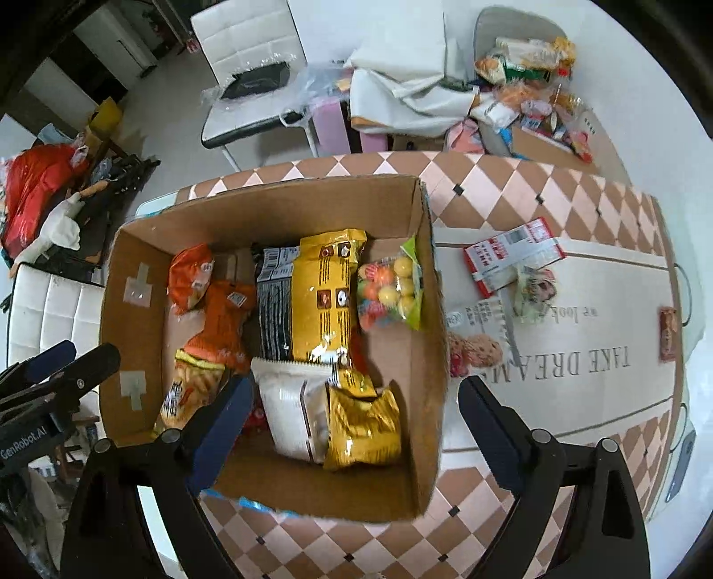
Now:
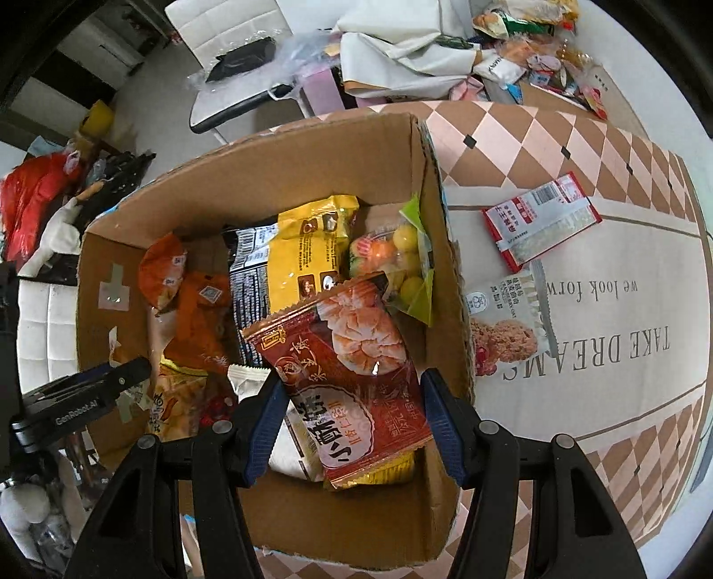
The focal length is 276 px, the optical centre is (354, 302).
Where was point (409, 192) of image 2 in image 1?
[407, 231]
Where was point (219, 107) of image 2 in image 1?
[232, 126]
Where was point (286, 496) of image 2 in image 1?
[291, 474]
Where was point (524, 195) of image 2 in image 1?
[499, 236]
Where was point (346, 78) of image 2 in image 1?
[353, 113]
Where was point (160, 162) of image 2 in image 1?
[165, 170]
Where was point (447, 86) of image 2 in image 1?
[445, 127]
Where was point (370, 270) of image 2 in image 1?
[375, 289]
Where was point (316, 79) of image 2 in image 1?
[325, 110]
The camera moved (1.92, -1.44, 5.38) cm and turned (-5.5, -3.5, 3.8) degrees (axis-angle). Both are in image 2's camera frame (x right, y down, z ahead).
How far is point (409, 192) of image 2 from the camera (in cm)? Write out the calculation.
In image 1: (407, 231)
Lens distortion: too large to triangulate
Depth by eye ≈ 19.7 cm
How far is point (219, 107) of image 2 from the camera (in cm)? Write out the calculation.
In image 1: (232, 126)
Lens distortion: too large to triangulate
Depth by eye ≈ 64.2 cm
